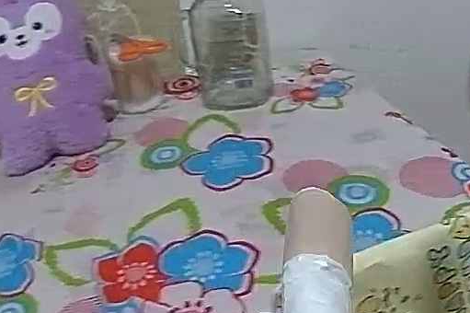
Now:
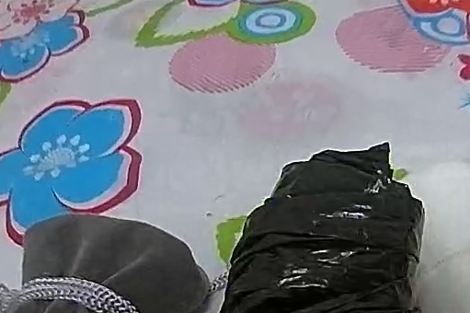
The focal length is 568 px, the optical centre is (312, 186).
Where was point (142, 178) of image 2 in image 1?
out of view
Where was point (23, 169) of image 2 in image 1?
out of view
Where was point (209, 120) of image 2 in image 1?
out of view
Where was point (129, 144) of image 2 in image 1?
out of view
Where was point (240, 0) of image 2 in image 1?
out of view
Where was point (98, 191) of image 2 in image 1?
out of view
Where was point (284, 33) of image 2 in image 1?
out of view
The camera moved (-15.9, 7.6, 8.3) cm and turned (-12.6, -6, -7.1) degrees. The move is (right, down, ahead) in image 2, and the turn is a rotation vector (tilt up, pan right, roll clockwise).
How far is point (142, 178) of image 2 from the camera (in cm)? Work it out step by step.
Match in image 1: out of view, so can't triangulate
Depth by eye: about 21.8 cm
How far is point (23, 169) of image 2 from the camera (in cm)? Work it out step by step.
Match in image 1: out of view, so can't triangulate
Depth by eye: about 22.6 cm
